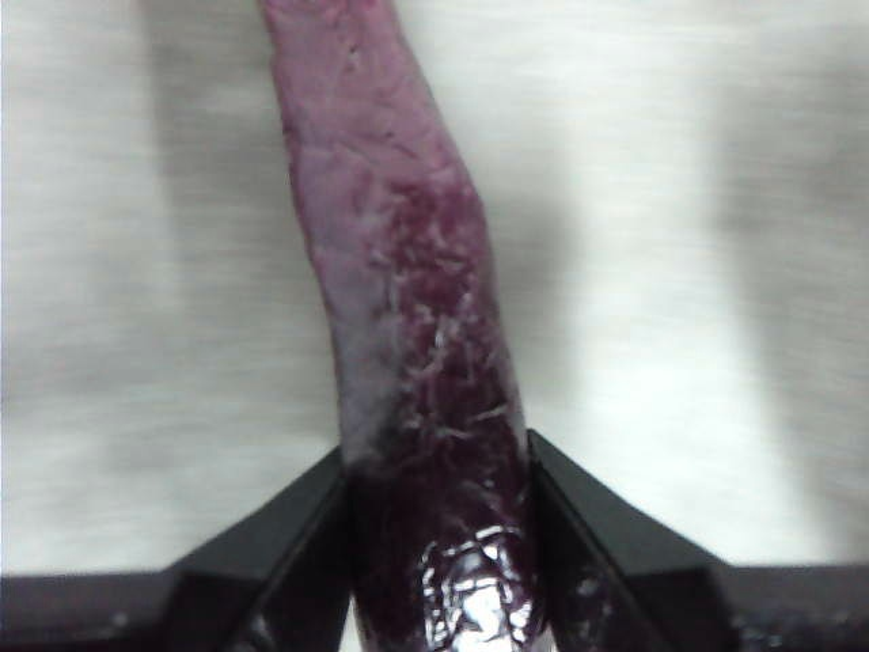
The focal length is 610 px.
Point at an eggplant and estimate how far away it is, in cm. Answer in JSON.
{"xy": [414, 341], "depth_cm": 10.2}
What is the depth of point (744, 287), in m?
0.171
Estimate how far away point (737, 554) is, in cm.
17.8
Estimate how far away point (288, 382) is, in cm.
14.7
